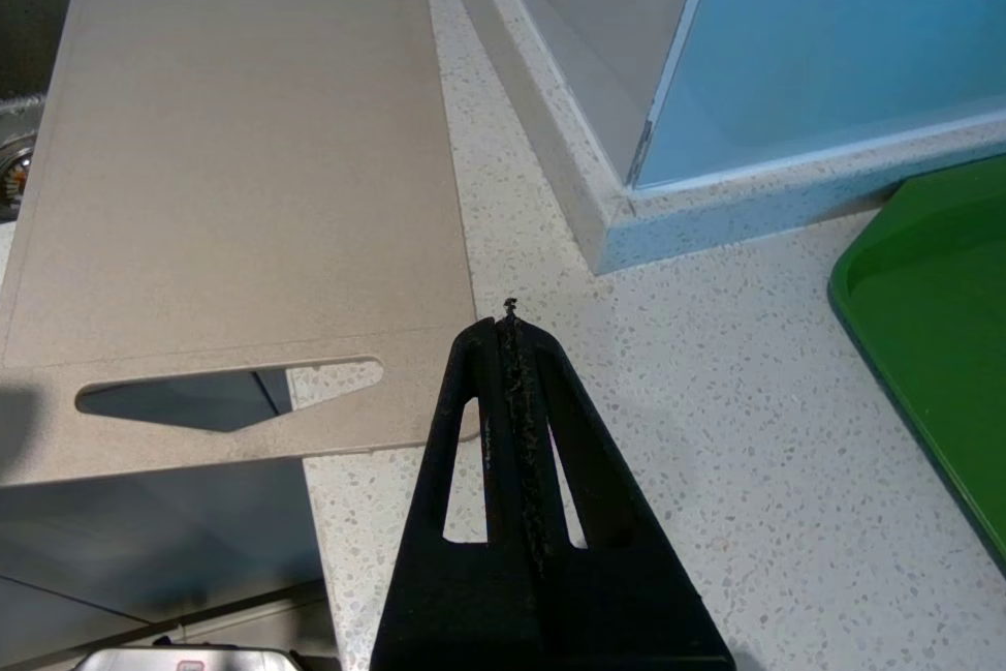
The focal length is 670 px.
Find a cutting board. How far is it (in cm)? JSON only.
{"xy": [243, 240], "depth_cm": 33.2}
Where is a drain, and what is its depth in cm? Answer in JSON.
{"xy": [4, 170], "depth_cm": 66.8}
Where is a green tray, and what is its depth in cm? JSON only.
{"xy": [963, 288], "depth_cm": 34.5}
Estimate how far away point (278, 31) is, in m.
0.397
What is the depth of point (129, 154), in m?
0.359
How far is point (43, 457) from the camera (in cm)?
29.5
